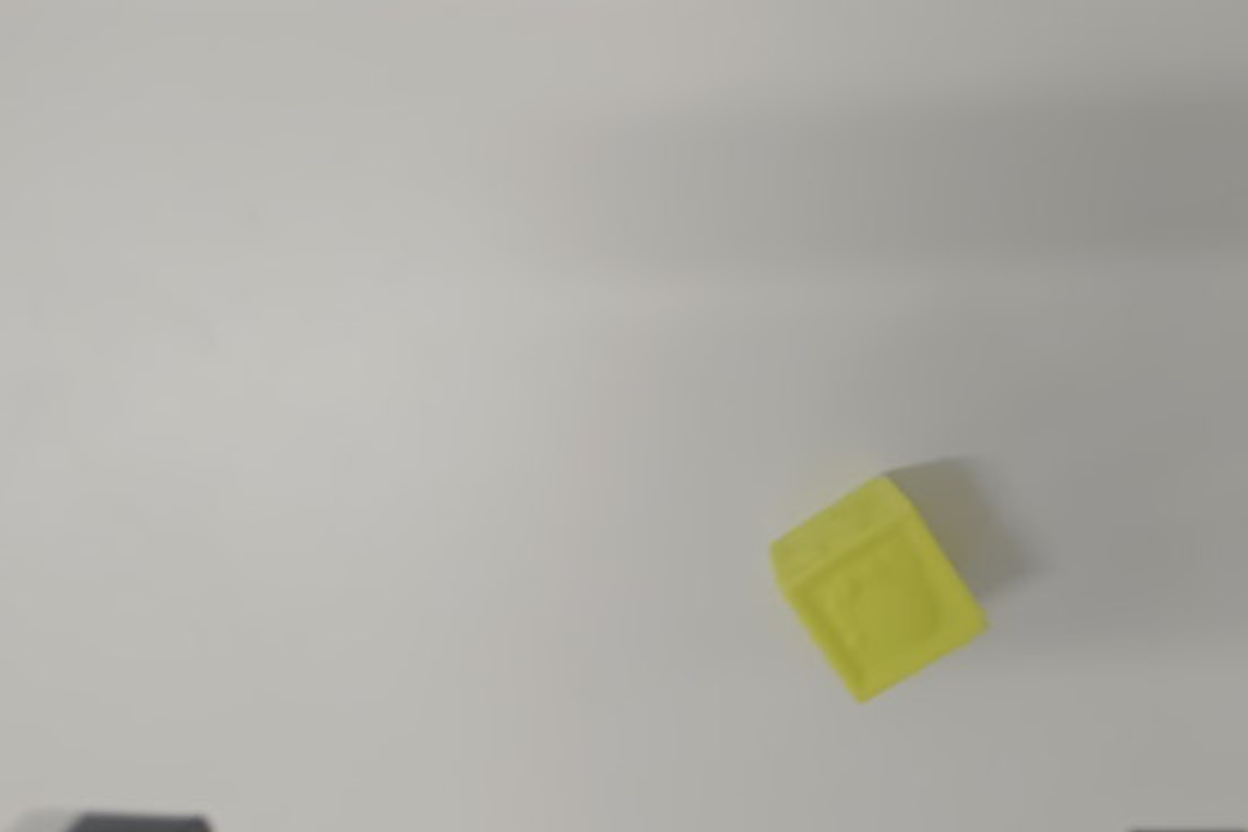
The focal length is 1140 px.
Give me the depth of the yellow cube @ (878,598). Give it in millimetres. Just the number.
403
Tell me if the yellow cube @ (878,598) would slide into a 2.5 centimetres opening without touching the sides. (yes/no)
no
